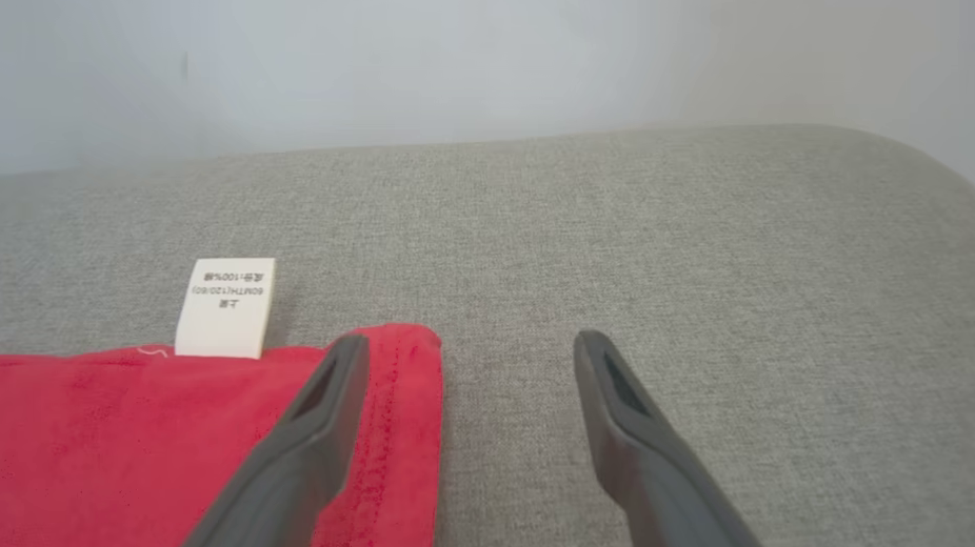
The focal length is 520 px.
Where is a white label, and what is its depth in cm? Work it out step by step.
Position in the image: (225, 307)
Opposite edges: (221, 355), (228, 258)
Size in the image = sqrt((228 - 221)^2 + (355 - 258)^2) = 97 px
Actual size ≈ 3.1 cm
Depth = focal length * actual size / size in the image = 520 * 3.1 / 97 = 16.6 cm
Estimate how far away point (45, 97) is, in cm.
37.1
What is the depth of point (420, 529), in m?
0.123
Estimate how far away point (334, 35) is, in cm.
35.3
